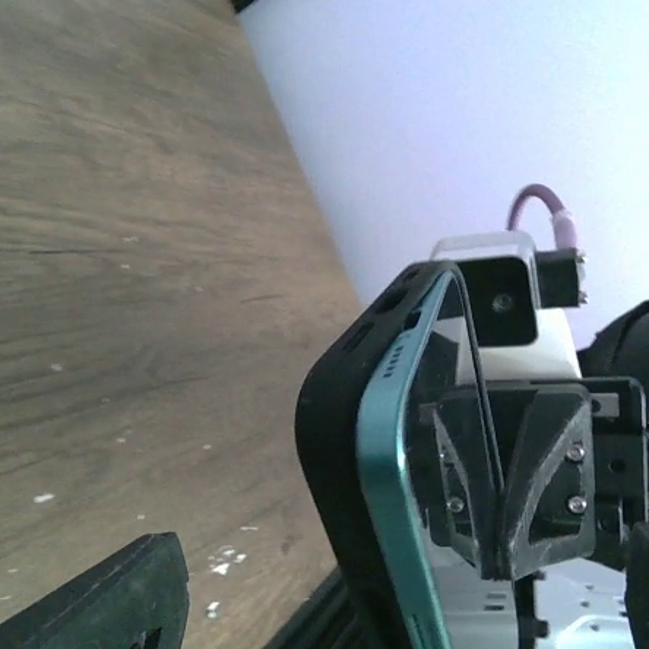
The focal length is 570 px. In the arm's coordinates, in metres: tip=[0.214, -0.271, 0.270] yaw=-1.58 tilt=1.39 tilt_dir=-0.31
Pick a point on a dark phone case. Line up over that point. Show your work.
Dark phone case: at (335, 380)
Going straight down, the gripper lands at: (405, 564)
Gap right in the image ≈ -0.021 m
Gap up in the image ≈ 0.026 m
Image right, in the arm's axes = (cos(yaw), sin(yaw)) = (cos(-1.58), sin(-1.58)) = (-0.009, -1.000)
Image up, in the arm's axes = (-sin(yaw), cos(yaw)) = (1.000, -0.009)
Move = gap right · image right + gap up · image up = -0.021 · (-0.009, -1.000) + 0.026 · (1.000, -0.009) = (0.026, 0.021) m
Goal = tip + move = (0.214, -0.271) + (0.026, 0.021) = (0.240, -0.250) m
Length of the move = √(0.026² + 0.021²) = 0.033 m
Lined up to begin with (within 0.02 m)? 0.033 ≥ 0.02, so no
